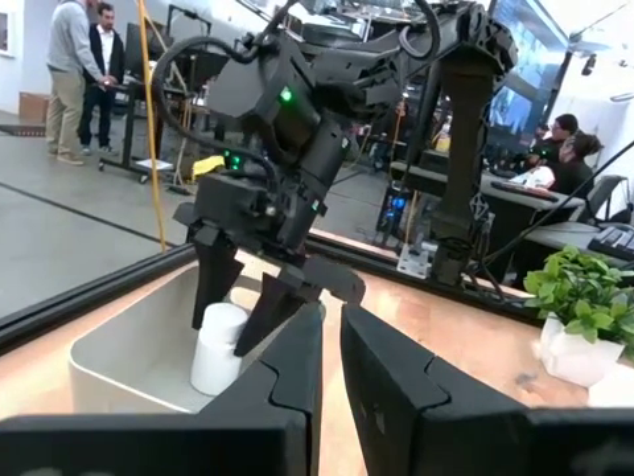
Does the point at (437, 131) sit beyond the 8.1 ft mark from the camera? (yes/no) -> no
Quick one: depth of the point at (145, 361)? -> 1.2 ft or so.
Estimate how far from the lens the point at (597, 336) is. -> The camera is 1.7 ft from the point at (597, 336).
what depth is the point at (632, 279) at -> It's about 1.7 ft away.
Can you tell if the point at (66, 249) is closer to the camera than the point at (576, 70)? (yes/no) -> yes
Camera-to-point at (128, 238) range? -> Close to 9.5 ft.
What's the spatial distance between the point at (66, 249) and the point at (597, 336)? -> approx 8.9 ft
